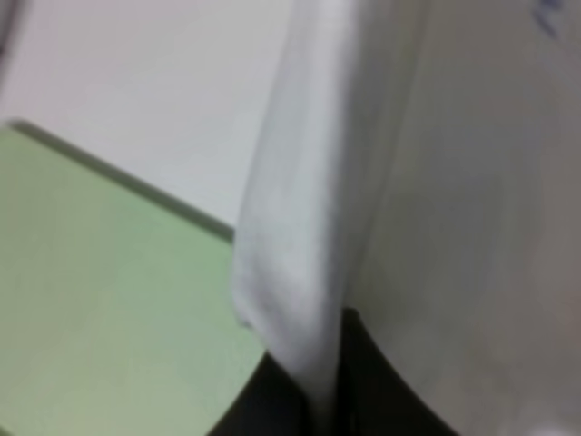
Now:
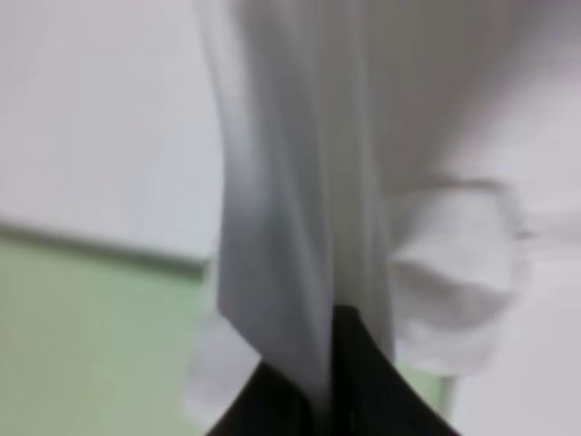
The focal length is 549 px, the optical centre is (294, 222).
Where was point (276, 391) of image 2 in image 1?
on the gripper
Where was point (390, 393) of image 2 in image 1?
on the gripper
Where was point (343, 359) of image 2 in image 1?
on the gripper
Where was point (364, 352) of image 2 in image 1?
on the gripper
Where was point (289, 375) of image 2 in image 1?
on the gripper
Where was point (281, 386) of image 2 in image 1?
on the gripper
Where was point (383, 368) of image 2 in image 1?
on the gripper
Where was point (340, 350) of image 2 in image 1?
on the gripper
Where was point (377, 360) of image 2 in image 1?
on the gripper
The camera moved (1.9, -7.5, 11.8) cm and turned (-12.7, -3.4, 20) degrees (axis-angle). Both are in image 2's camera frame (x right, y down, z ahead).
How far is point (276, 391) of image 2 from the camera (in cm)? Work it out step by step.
Same point in image 1: it moves with the camera, so can't triangulate
Depth by eye ≈ 9.1 cm
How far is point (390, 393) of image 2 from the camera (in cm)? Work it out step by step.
Same point in image 1: it moves with the camera, so can't triangulate
Depth by eye ≈ 9.0 cm
